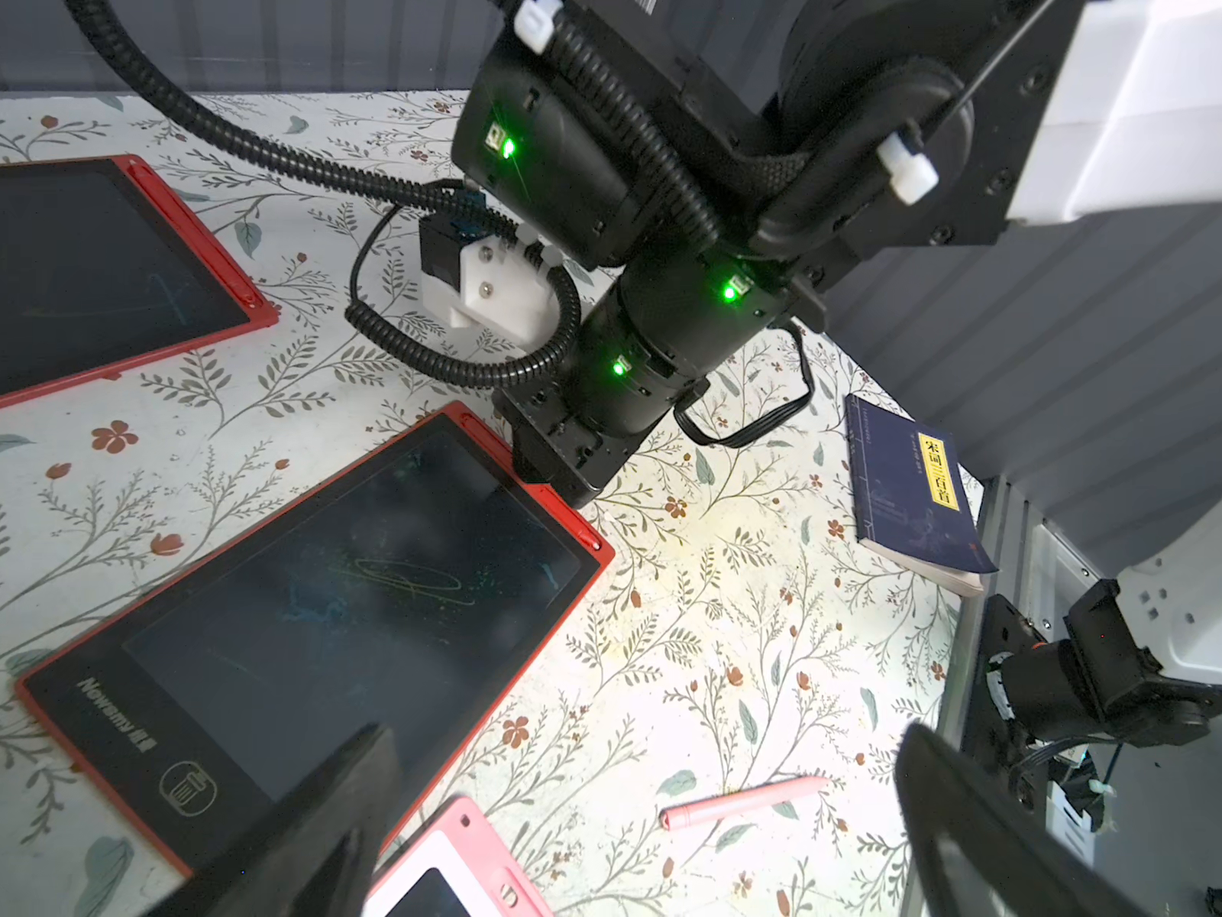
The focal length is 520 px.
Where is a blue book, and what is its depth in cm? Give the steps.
Position in the image: (915, 520)
Opposite edges: (876, 405), (937, 584)
Apparent span = √((937 − 876)² + (584 − 405)²) = 189 px
Physical span ≈ 19.1 cm
Distance = focal length × physical span ÷ apparent span = 520 × 19.1 ÷ 189 = 52.6 cm
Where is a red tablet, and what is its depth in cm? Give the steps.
Position in the image: (380, 609)
Opposite edges: (255, 527), (425, 794)
Apparent span = √((425 − 255)² + (794 − 527)²) = 317 px
Physical span ≈ 14.4 cm
Distance = focal length × physical span ÷ apparent span = 520 × 14.4 ÷ 317 = 23.6 cm
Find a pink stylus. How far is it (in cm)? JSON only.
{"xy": [773, 794], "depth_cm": 30.2}
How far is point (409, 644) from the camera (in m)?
0.256
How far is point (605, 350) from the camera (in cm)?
21.2
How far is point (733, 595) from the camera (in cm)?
36.5
